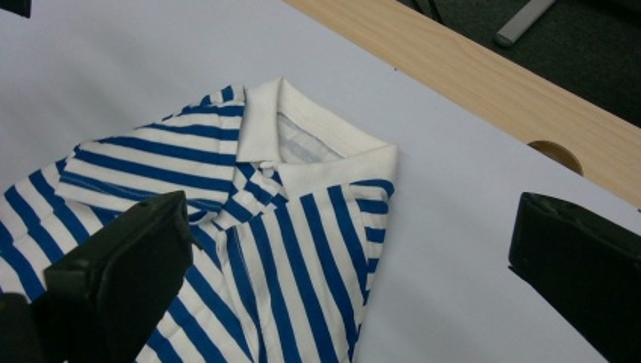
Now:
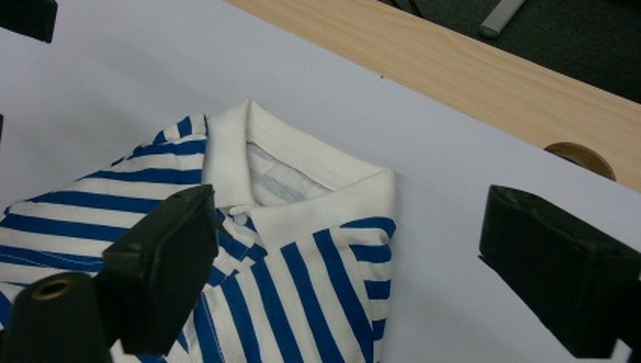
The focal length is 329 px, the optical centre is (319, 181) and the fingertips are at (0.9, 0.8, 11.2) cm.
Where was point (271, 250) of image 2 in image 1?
[292, 198]
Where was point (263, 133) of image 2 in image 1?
[291, 106]
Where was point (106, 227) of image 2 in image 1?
[157, 168]
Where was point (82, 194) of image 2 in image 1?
[139, 140]
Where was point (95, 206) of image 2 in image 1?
[150, 150]
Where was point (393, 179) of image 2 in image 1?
[396, 153]
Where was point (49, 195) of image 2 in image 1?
[111, 139]
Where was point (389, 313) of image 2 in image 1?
[382, 255]
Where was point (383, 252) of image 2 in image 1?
[382, 206]
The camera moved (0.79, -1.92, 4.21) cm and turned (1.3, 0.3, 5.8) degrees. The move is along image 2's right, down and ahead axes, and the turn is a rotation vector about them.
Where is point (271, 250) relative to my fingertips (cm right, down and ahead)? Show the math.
In image 1: (292, 198)
Lens distortion: small
Without the rotation = (292, 198) rotated by (-1.3, -0.3, -5.8) degrees = (292, 208)
Shift in y = 208 − 250 = -42 px
Pixels from centre = 208 − 181 = 27 px
Depth = (focal length × move down − pixels from centre × move ahead) / shift = (329 × (-1.92) − 27 × 4.21) / (-42) = (-631.68 − 113.67) / (-42) = -745.35 / (-42) = 17.7 cm
Right of the camera = (x − centre x) × depth / focal length = (271 − 319) × 17.7 / 329 = -2.6 cm
Down from the camera = (y − centre y) × depth / focal length = (250 − 181) × 17.7 / 329 = 3.7 cm
Offset = (right, down, depth) − fingertips = (-2.6, 3.7, 17.7) − (0.9, 0.8, 11.2) = (-3.5, 2.9, 6.5) cm
Between the fingers? no
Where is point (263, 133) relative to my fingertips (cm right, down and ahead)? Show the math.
In image 1: (291, 106)
Lens distortion: small
Without the rotation = (291, 106) rotated by (-1.3, -0.3, -5.8) degrees = (282, 117)
Shift in x = 282 − 263 = 19 px
Pixels from centre = 282 − 319 = -37 px
Depth = (focal length × move right − pixels from centre × move ahead) / shift = (329 × 0.79 − (-37) × 4.21) / 19 = (259.91 − (-155.77)) / 19 = 415.68 / 19 = 21.9 cm
Right of the camera = (x − centre x) × depth / focal length = (263 − 319) × 21.9 / 329 = -3.7 cm
Down from the camera = (y − centre y) × depth / focal length = (133 − 181) × 21.9 / 329 = -3.2 cm
Offset = (right, down, depth) − fingertips = (-3.7, -3.2, 21.9) − (0.9, 0.8, 11.2) = (-4.6, -4.0, 10.7) cm
Between the fingers? no
